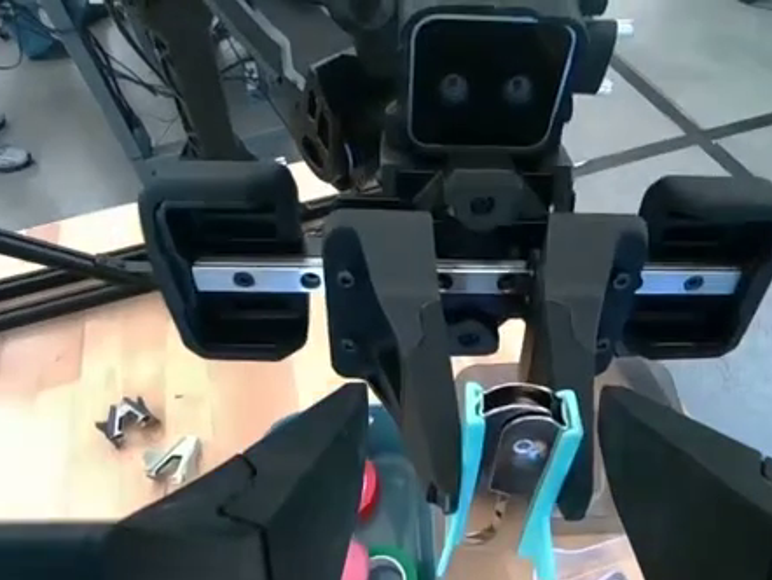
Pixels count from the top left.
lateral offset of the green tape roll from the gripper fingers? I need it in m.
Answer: 0.052 m left
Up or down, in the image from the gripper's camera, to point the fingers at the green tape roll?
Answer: Down
